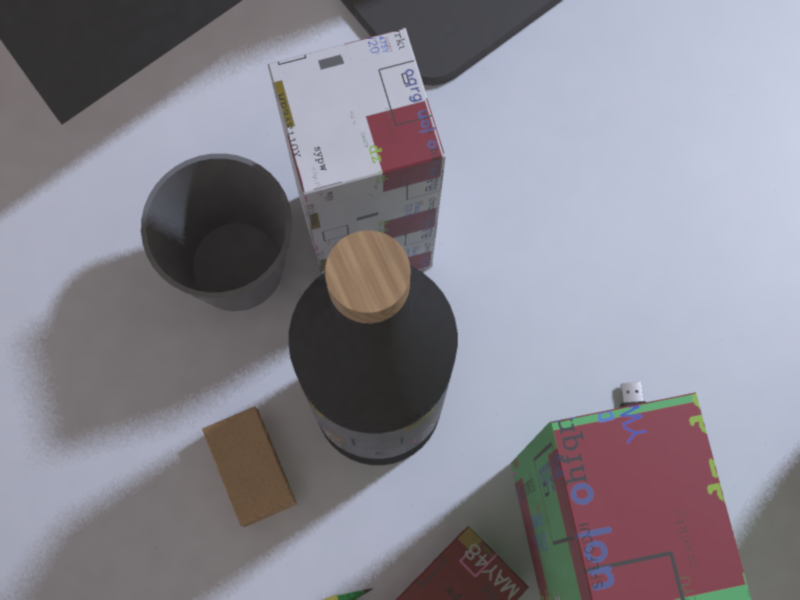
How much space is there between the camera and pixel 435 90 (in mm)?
753

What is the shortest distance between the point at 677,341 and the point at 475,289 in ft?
0.42

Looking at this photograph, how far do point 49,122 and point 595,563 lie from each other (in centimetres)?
45.1

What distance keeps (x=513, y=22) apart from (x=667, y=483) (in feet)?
1.17

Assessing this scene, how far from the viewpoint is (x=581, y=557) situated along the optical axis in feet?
1.67

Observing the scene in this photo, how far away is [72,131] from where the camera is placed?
74.5 cm

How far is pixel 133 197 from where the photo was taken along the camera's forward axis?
2.411 ft

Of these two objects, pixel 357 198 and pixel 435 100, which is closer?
pixel 357 198

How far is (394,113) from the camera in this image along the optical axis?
543mm

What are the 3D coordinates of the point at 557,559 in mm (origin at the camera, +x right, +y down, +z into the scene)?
(78, 128, 579)

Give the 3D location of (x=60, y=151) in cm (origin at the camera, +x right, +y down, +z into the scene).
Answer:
(-21.5, -9.4, 74.2)

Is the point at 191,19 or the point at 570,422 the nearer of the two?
the point at 570,422

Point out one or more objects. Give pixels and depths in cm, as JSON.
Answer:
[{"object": "box", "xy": [249, 466], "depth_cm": 67.3}, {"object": "bottle", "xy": [373, 350], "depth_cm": 47.0}]

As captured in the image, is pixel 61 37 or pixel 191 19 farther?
pixel 191 19

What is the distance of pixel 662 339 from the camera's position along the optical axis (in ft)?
2.35

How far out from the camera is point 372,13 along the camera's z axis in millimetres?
755

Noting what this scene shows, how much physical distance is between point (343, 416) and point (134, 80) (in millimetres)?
339

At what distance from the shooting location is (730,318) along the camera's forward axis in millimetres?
718
